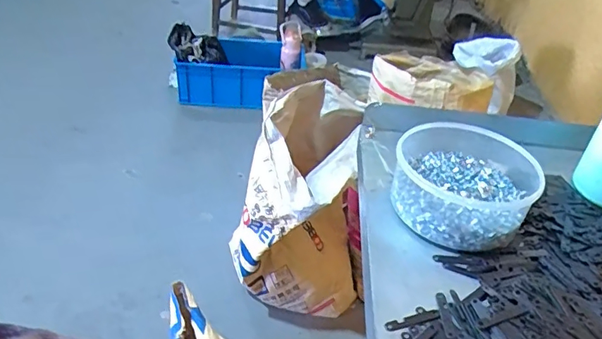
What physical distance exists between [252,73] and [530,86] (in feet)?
4.93

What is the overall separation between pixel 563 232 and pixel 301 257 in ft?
3.03

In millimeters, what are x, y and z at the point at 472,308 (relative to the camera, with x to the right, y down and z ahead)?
(153, 124, 441)

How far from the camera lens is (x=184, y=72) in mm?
2354

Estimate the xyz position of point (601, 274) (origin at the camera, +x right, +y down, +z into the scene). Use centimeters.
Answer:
(29.2, 10.2, 48.2)

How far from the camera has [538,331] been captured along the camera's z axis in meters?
0.41

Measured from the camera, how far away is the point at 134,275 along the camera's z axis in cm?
171.7

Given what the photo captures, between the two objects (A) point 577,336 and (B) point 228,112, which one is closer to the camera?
(A) point 577,336

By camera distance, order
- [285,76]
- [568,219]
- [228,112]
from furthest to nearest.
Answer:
[228,112]
[285,76]
[568,219]

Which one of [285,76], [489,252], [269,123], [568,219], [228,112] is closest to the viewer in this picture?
[489,252]

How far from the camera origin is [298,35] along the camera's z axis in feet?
8.20

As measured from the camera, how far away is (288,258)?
1.37 meters

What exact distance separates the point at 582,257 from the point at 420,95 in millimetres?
811

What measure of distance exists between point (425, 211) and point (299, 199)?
0.61 meters

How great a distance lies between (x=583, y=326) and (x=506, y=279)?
0.240 ft

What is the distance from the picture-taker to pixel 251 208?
3.853 ft

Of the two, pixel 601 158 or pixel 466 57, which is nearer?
pixel 601 158

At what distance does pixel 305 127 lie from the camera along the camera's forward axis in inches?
49.60

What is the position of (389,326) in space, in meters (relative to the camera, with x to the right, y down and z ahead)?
(0.075, 0.134, 0.422)

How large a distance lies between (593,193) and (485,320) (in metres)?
0.26

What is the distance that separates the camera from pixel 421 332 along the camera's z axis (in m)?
0.42

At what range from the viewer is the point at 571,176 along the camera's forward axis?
0.63 m

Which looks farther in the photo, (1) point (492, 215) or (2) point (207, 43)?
(2) point (207, 43)
